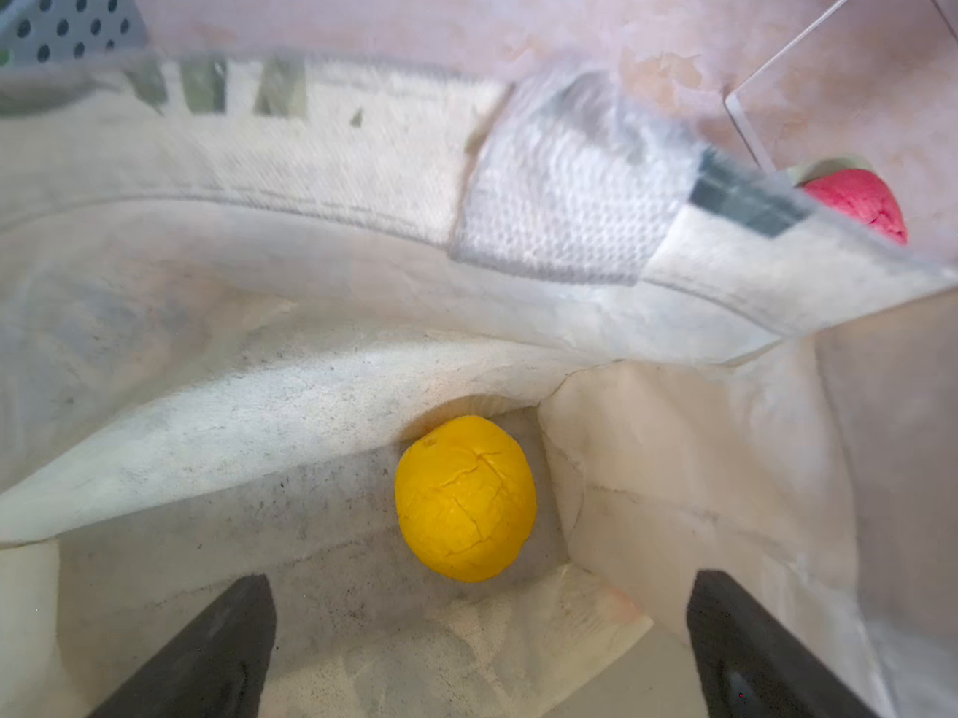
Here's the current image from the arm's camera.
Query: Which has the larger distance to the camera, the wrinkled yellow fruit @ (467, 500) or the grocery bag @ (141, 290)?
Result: The wrinkled yellow fruit is the farther one.
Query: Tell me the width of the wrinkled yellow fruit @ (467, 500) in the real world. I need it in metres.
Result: It measures about 0.07 metres.
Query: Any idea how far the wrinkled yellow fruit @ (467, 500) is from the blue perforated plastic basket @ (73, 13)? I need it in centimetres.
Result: About 28 centimetres, straight-line.
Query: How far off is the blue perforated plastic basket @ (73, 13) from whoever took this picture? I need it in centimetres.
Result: The blue perforated plastic basket @ (73, 13) sits about 23 centimetres away.
